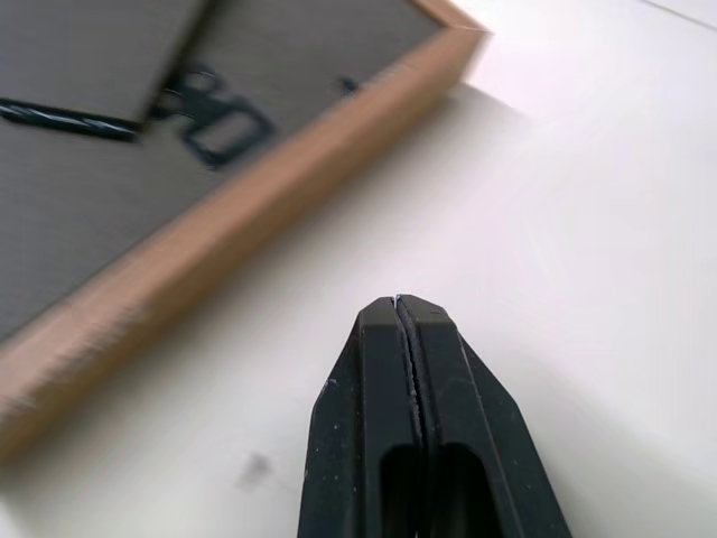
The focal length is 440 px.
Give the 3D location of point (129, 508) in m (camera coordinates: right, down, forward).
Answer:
(-0.044, 0.047, 0.086)

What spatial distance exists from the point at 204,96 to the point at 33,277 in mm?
63

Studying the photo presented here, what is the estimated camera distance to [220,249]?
100mm

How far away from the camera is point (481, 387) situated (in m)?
0.066

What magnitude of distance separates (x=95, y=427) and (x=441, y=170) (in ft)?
0.362

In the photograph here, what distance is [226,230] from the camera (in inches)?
3.90

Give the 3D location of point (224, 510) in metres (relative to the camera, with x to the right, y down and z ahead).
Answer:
(-0.025, 0.047, 0.086)

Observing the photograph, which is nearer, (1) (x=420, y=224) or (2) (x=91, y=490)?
(2) (x=91, y=490)

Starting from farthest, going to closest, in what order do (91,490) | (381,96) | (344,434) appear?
(381,96)
(91,490)
(344,434)

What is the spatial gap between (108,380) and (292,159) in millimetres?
66

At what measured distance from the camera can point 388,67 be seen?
125mm

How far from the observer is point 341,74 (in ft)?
0.411

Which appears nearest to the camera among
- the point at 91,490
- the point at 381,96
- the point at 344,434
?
the point at 344,434

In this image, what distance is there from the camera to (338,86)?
0.405 ft

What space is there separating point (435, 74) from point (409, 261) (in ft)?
0.188

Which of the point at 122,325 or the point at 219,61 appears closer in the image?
the point at 122,325

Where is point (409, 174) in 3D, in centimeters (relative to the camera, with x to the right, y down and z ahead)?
(1.7, -2.8, 13.1)

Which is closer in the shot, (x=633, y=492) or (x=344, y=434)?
(x=344, y=434)

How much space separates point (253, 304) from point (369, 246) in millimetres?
34

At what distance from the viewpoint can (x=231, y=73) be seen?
125mm

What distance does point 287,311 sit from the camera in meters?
0.108

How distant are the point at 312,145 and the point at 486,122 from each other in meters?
0.066

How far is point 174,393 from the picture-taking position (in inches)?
3.83
